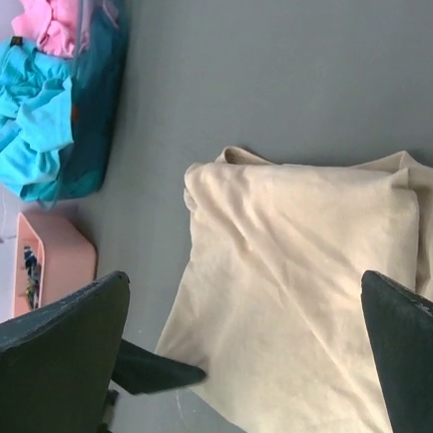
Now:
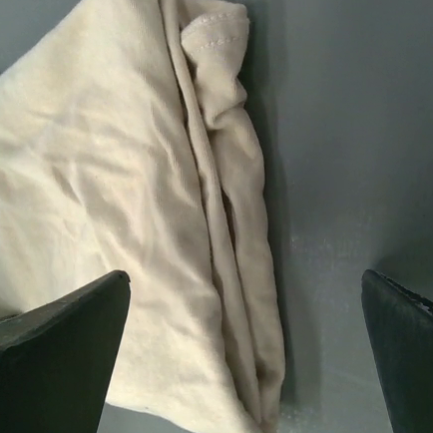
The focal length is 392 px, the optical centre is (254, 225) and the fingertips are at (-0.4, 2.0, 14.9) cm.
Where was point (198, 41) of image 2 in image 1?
out of view
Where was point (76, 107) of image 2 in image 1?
[318, 230]
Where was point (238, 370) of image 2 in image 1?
out of view
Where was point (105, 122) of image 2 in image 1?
[338, 251]
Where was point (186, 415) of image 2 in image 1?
out of view
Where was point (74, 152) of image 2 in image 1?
[305, 260]
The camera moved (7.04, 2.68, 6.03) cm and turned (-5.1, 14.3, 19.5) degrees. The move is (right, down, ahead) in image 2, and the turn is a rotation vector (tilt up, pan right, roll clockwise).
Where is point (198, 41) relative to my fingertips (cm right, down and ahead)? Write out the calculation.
Same point in image 1: out of view, so can't triangulate
Estimated depth ≈ 14.0 cm
Right of the camera = (x − centre x) × depth ÷ focal length = (198 − 254) × 14.0 ÷ 392 = -2.0 cm
Down from the camera = (y − centre y) × depth ÷ focal length = (41 − 225) × 14.0 ÷ 392 = -6.6 cm
Offset = (right, down, depth) − fingertips = (-2.0, -6.6, 14.0) − (-0.4, 2.0, 14.9) = (-1.6, -8.6, -0.9) cm
Between the fingers? no
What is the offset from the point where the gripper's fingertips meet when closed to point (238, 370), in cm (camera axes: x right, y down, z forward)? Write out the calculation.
Same point in image 1: out of view, so can't triangulate
Estimated depth ≈ 16.9 cm
Right of the camera = (x − centre x) × depth ÷ focal length = (238 − 254) × 16.9 ÷ 392 = -0.7 cm
Down from the camera = (y − centre y) × depth ÷ focal length = (370 − 225) × 16.9 ÷ 392 = 6.3 cm
Offset = (right, down, depth) − fingertips = (-0.7, 6.3, 16.9) − (-0.4, 2.0, 14.9) = (-0.3, 4.3, 2.0) cm
Between the fingers? no
